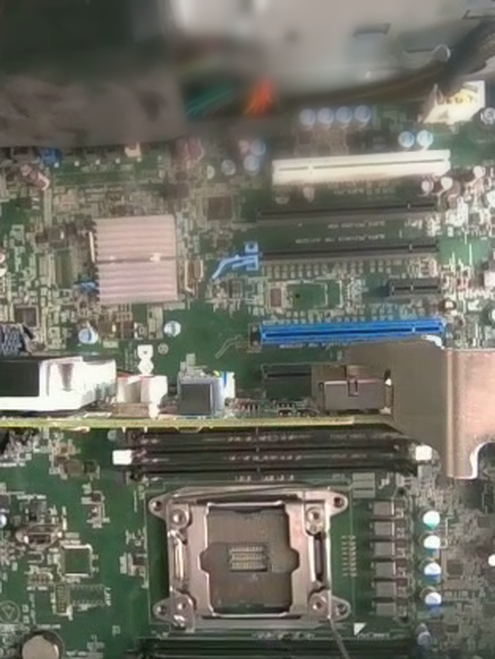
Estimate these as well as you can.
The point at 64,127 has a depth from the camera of 27.8 cm.
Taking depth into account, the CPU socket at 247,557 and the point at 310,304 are 13.5 cm apart.
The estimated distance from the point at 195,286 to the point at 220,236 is 2.9 cm.
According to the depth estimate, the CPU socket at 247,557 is 31.9 cm from the camera.
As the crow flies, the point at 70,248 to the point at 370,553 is 22.3 cm.
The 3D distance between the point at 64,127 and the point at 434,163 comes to 17.8 cm.
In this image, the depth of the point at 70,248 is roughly 32.6 cm.
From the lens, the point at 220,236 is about 32.6 cm away.
